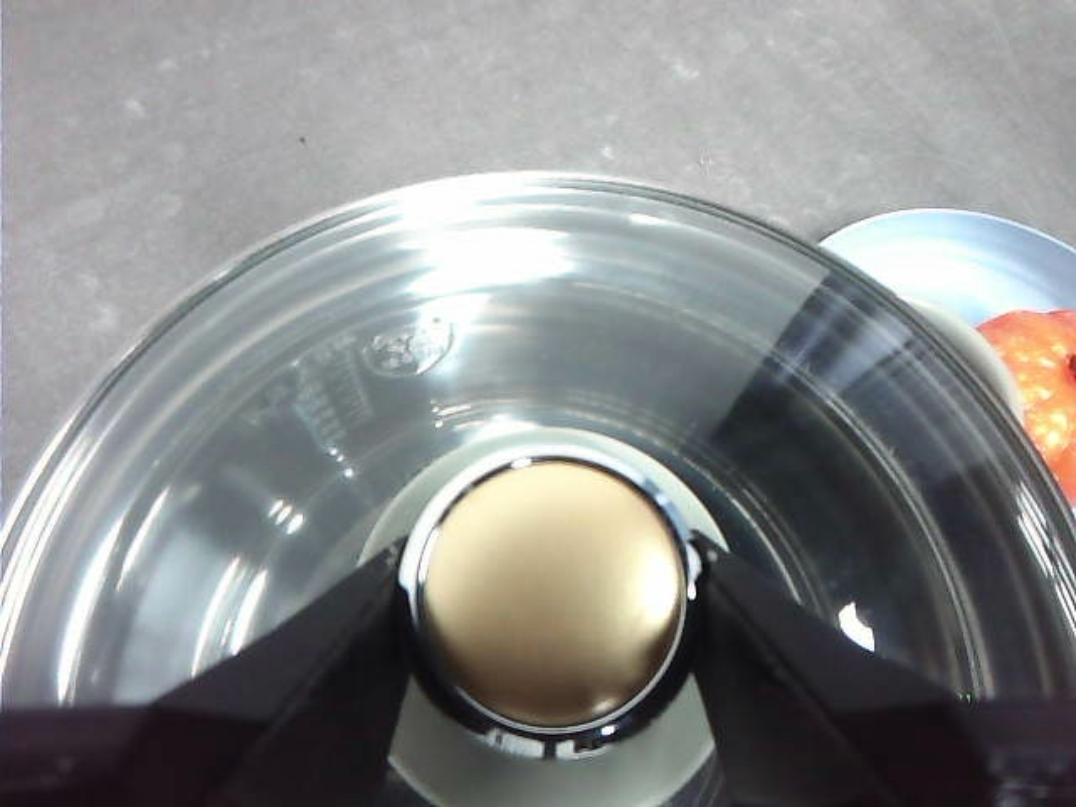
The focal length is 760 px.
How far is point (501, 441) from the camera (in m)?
0.13
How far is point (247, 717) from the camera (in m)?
0.08
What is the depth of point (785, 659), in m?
0.09
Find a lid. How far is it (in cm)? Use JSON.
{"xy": [439, 327], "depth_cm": 18.5}
